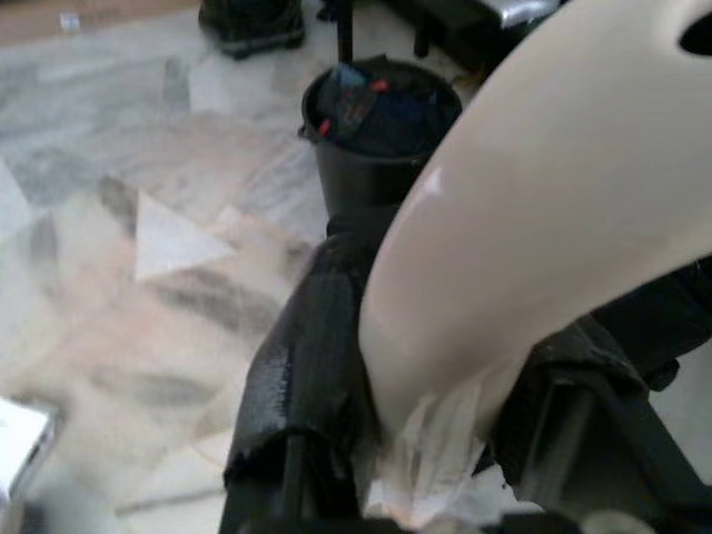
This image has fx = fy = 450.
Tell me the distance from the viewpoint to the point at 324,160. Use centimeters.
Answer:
Close to 81.2 centimeters.
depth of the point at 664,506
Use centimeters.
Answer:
The camera is 7.0 centimeters from the point at 664,506.
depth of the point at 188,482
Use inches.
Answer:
Roughly 28.6 inches from the viewpoint.
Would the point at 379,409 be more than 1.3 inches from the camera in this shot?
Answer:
yes
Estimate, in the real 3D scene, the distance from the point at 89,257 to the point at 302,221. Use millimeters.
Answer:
Approximately 455 millimeters.
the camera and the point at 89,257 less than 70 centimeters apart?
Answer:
no
